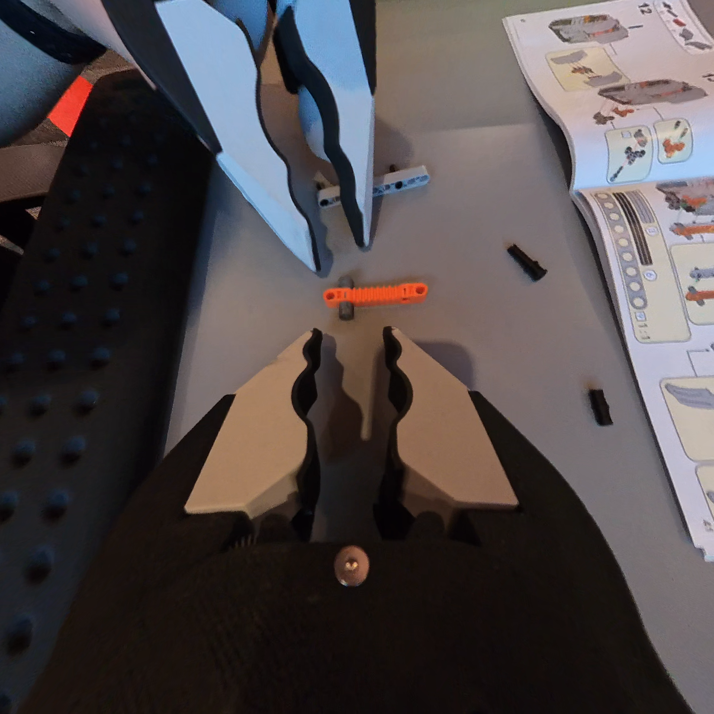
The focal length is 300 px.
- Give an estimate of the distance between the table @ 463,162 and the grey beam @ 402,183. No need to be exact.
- They're about 2 inches apart.
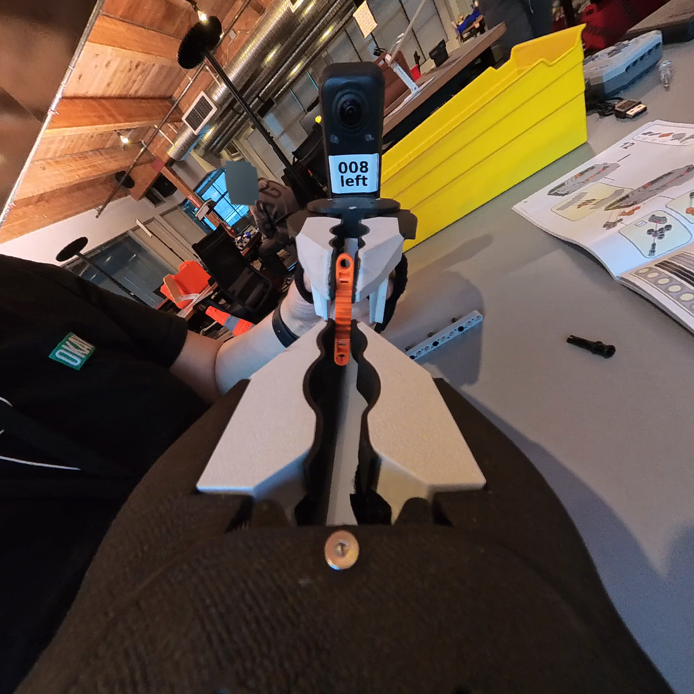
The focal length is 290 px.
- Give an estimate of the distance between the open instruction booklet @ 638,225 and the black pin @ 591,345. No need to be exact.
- They're about 4 inches apart.
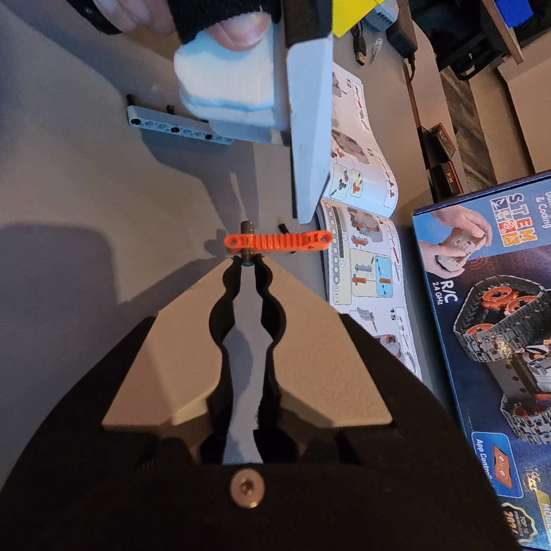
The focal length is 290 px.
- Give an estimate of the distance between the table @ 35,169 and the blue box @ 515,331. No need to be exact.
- They're about 15 inches apart.
